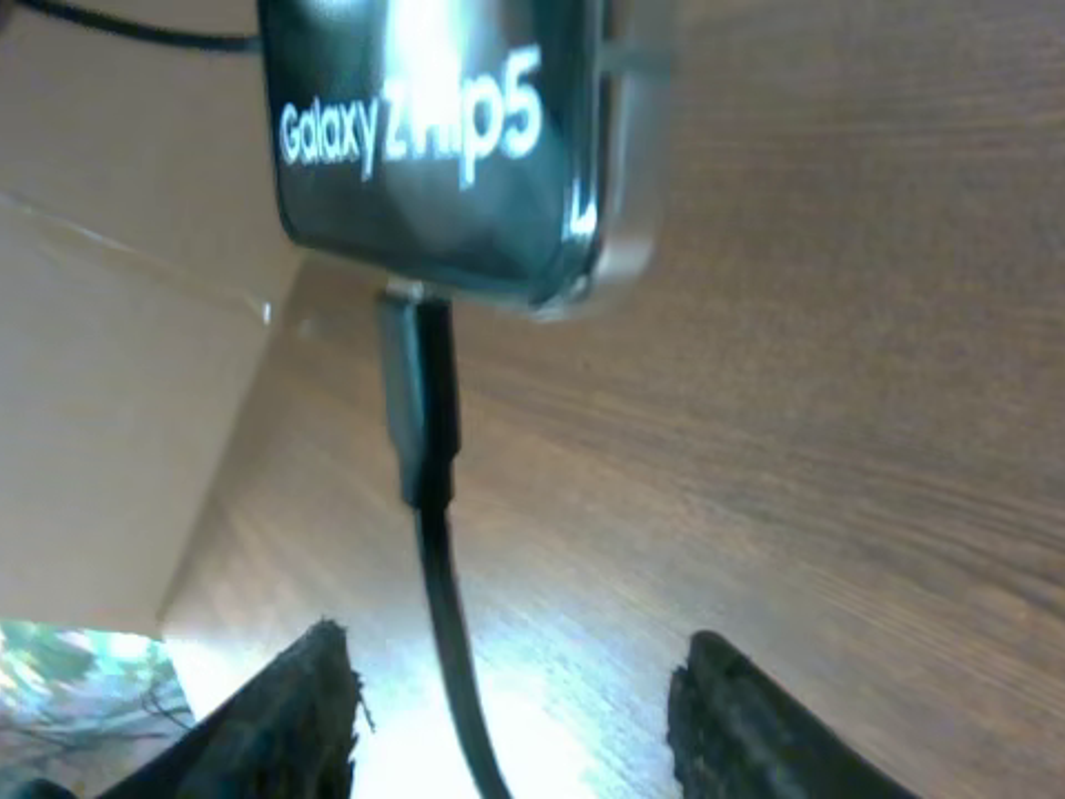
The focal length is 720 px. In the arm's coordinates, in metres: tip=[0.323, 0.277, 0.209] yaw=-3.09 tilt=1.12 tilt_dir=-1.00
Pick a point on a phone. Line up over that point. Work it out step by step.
Phone: at (467, 112)
Spot straight below the gripper: (1013, 721)
Gap right in the image ≈ 0.039 m (as if seen from straight overhead; perspective puts the point's pixel left of the landing spot)
Gap up in the image ≈ 0.035 m
Image right, in the arm's axes = (cos(yaw), sin(yaw)) = (cos(-3.09), sin(-3.09)) = (-0.999, -0.052)
Image up, in the arm's axes = (-sin(yaw), cos(yaw)) = (0.052, -0.999)
Move = gap right * image right + gap up * image up = 0.039 * (-0.999, -0.052) + 0.035 * (0.052, -0.999) = (-0.037, -0.037) m
New position = tip + move = (0.323, 0.277) + (-0.037, -0.037) = (0.286, 0.240) m
Distance to move = sqrt((-0.037)^2 + (-0.037)^2) = 0.052 m
Lined up to begin with (within 0.02 m)? 0.052 >= 0.02, so no
